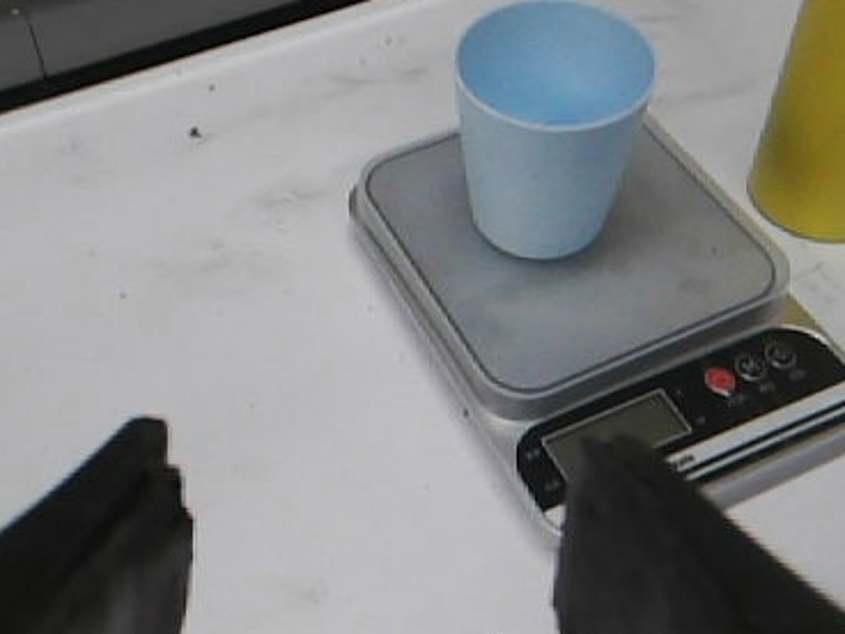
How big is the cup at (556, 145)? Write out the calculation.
Physical size ≈ 9.9 cm
Edges: (556, 1), (556, 256)
Size in pixels = 256 - 1 = 255 px
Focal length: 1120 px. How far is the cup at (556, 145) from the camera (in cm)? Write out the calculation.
Distance = focal length · physical size / size in pixels = 1120 · 9.9 / 255 = 43.5 cm
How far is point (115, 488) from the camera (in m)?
0.101
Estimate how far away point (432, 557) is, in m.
0.411
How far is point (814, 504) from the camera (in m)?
0.425
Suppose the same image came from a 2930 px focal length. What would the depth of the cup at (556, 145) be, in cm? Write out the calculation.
Distance = focal length · physical size / size in pixels = 2930 · 9.9 / 255 = 113.8 cm
